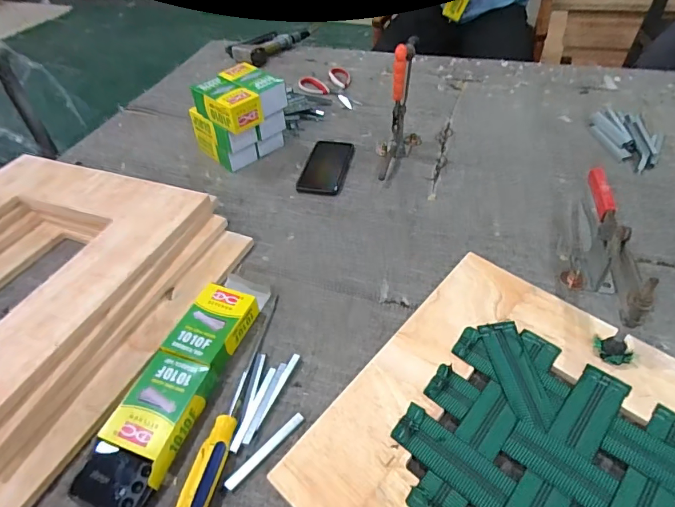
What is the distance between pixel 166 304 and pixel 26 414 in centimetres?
19.5

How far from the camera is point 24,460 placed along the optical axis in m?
0.473

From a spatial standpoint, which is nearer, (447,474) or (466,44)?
(447,474)

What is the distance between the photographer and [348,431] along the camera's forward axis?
47.6 cm

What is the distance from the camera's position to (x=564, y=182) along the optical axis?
76.7cm

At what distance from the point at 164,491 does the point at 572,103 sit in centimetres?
101.8

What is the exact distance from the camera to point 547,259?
64.9 cm

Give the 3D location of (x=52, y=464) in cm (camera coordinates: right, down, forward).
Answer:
(-30.2, 22.4, 47.3)

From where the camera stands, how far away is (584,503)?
0.416m

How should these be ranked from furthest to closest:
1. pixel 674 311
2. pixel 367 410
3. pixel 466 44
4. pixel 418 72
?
1. pixel 466 44
2. pixel 418 72
3. pixel 674 311
4. pixel 367 410

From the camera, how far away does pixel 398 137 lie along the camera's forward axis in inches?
33.03

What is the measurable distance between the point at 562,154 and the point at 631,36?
110.5 centimetres

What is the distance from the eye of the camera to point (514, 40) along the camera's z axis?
1361 mm

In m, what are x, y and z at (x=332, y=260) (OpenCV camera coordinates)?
(-0.008, 0.011, 0.670)

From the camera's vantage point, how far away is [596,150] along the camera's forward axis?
0.833 m

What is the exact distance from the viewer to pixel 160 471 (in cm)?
45.7

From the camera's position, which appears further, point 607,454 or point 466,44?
point 466,44

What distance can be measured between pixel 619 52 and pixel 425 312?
5.218 feet

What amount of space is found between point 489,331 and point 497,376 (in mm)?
62

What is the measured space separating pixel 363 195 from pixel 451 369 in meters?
0.367

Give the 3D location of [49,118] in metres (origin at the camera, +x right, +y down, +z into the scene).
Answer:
(-0.844, -0.396, 1.306)

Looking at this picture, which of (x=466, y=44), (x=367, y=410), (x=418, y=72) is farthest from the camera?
(x=466, y=44)

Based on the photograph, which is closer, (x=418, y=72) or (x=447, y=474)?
(x=447, y=474)
